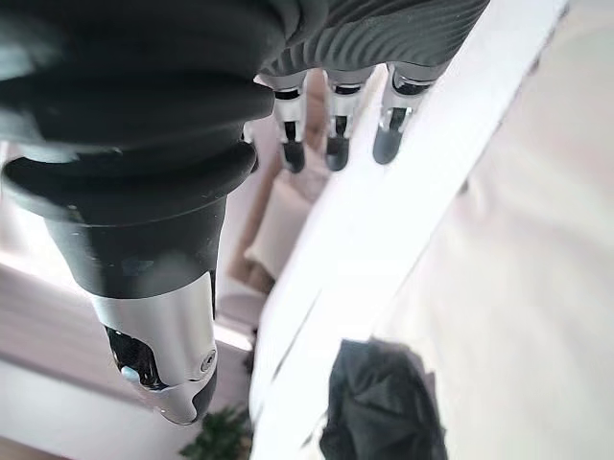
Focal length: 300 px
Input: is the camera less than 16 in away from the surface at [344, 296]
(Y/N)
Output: N
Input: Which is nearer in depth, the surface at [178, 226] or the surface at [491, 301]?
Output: The surface at [178, 226] is nearer the lens.
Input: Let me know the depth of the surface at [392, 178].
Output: About 29.8 in.
